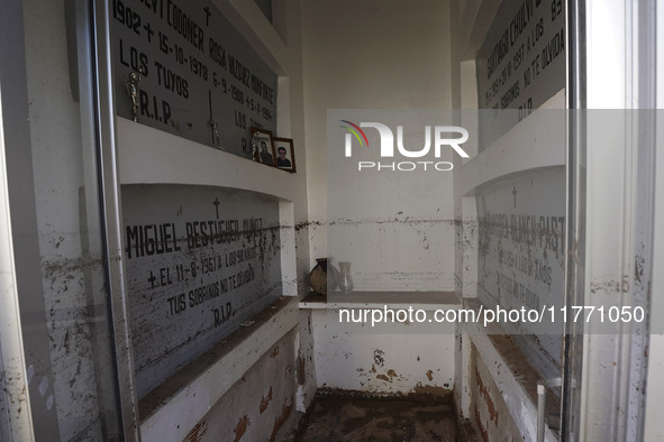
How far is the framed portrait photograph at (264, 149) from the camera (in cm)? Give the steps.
Endpoints: (262, 128), (265, 165)
True span ≈ 26.5 cm
Span in the image = √((265 − 262)² + (165 − 128)²) = 37 px
Focal length ≈ 370 px
Depth = focal length × true span / span in the image = 370 × 26.5 / 37 = 265.0 cm
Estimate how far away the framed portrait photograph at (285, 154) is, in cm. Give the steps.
Endpoints: (283, 137), (286, 171)
True span ≈ 27.5 cm
Span in the image = √((286 − 283)² + (171 − 137)²) = 34 px
Depth = focal length × true span / span in the image = 370 × 27.5 / 34 = 299.3 cm
